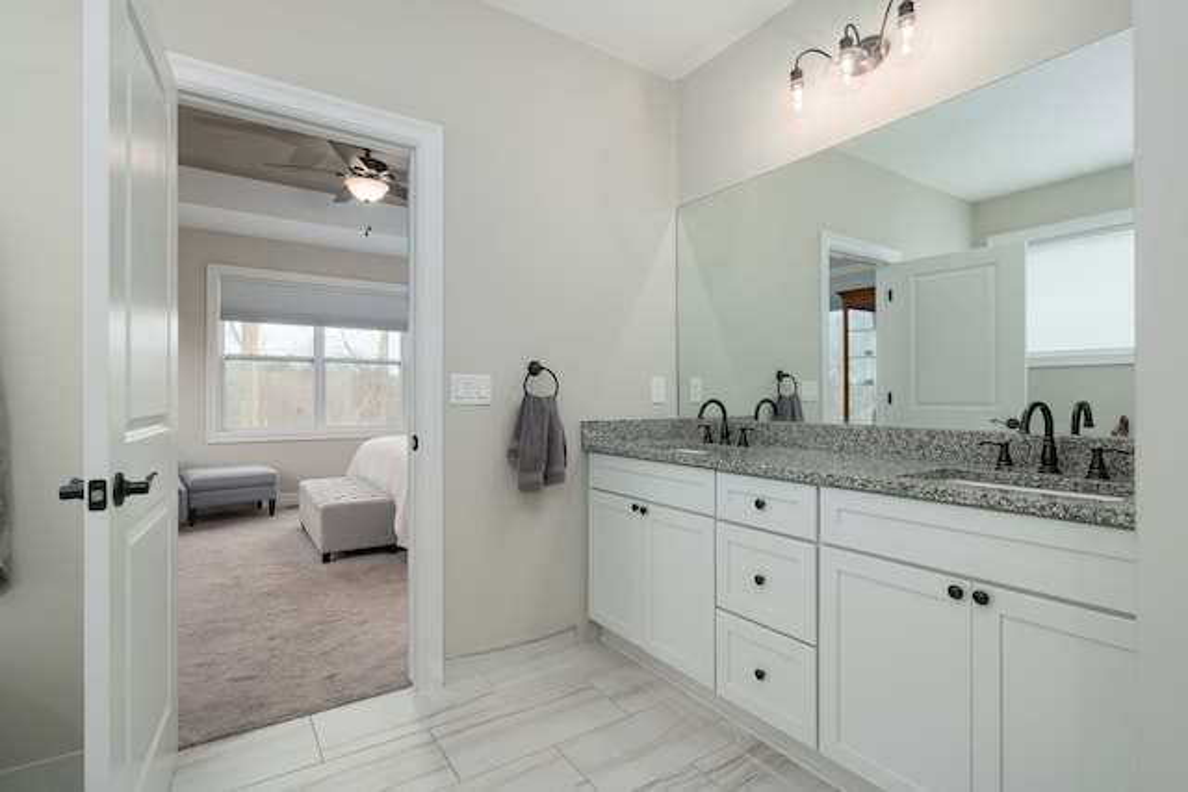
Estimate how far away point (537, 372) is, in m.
2.316
